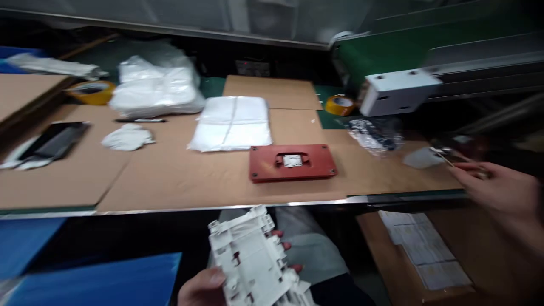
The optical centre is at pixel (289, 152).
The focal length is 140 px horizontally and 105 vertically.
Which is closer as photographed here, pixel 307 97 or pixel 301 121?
pixel 301 121

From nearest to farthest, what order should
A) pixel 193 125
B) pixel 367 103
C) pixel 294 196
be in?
pixel 367 103 < pixel 294 196 < pixel 193 125

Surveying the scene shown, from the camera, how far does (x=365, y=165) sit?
0.415 m

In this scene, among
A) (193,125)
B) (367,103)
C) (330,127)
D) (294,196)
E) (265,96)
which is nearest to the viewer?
(367,103)

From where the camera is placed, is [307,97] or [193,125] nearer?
[193,125]

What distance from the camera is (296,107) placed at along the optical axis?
1.796 ft

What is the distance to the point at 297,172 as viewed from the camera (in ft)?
1.060

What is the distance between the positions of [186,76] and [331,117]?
0.574 metres

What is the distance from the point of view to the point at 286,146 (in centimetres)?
36.2

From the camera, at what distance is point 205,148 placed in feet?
1.229

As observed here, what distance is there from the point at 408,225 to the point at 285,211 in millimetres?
652

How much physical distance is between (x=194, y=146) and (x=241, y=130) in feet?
0.465

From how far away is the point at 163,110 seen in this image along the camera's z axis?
16.63 inches

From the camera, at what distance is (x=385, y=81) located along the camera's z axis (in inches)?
10.15

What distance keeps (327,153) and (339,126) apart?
0.700 ft

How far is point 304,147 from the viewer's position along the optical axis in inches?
14.32

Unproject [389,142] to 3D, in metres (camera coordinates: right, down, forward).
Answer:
(0.324, -0.043, 0.441)

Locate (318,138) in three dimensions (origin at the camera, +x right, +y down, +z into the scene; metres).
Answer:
(0.097, -0.064, 0.457)

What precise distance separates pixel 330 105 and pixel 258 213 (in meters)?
0.543

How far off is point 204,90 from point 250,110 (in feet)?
0.744

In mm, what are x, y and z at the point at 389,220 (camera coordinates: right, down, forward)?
(500, 450, 681)

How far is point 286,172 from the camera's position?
0.319m

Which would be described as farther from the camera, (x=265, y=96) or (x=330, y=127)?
(x=265, y=96)
